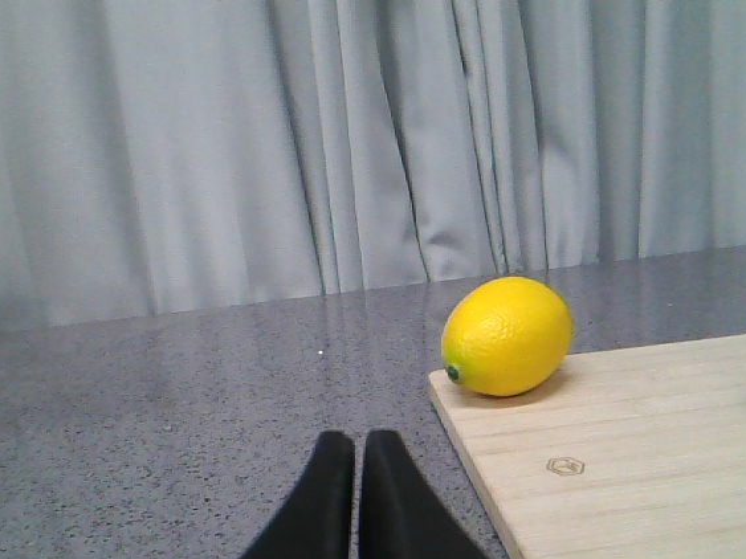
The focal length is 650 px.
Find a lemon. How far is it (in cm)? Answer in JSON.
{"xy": [508, 337], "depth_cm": 35.8}
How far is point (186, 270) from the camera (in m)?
0.740
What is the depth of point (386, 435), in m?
0.112
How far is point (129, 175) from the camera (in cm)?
72.1
